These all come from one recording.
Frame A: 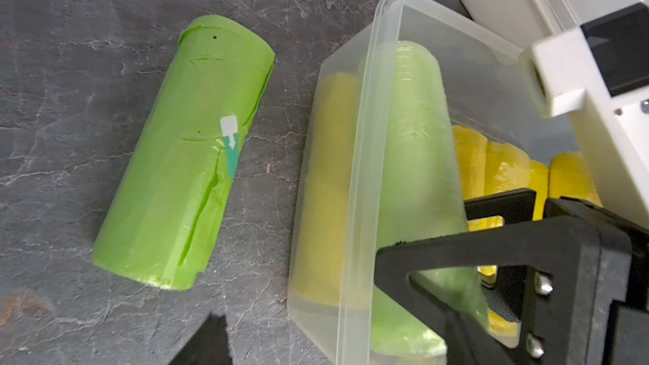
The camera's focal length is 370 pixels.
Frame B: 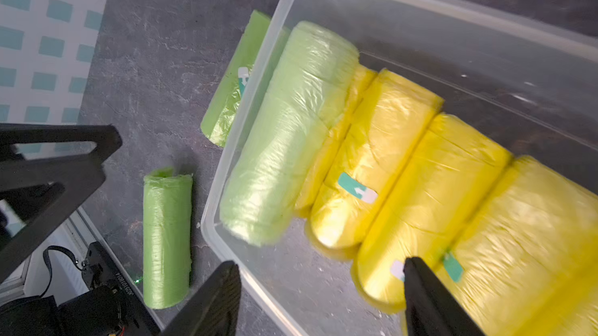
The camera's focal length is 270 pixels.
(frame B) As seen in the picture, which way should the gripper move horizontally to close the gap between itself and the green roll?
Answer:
left
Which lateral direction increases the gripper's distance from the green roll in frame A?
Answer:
right
